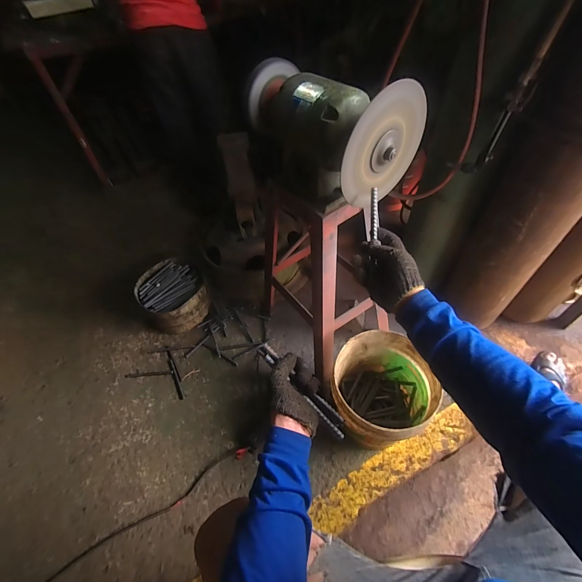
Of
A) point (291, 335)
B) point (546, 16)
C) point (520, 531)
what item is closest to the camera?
point (520, 531)

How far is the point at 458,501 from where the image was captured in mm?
989

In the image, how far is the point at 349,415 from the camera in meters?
0.788

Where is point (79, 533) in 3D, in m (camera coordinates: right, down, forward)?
(-0.630, 0.724, 0.887)

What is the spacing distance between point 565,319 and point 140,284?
176.2 cm

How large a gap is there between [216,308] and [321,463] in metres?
0.760

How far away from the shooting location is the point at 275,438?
0.431 m

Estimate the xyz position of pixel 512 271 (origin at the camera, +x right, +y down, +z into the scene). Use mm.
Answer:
(714, -63, 961)

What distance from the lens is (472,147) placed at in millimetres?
801

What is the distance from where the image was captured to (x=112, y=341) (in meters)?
1.305

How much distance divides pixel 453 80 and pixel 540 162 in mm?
306

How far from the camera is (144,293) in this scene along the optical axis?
1.261 metres

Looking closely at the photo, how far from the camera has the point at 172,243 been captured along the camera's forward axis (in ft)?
5.521

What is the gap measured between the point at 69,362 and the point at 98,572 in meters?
0.757

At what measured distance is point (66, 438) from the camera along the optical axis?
1.064 meters

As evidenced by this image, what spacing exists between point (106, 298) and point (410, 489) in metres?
1.469

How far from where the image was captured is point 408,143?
1.952 feet

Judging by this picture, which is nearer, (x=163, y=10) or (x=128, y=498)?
(x=128, y=498)

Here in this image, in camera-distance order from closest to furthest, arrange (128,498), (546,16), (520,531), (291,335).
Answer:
1. (520,531)
2. (546,16)
3. (128,498)
4. (291,335)

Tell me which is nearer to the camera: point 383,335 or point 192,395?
point 383,335

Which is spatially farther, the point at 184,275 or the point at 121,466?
the point at 184,275

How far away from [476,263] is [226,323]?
98.8 cm

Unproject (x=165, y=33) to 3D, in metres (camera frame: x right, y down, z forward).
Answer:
(-0.576, -1.182, 1.364)
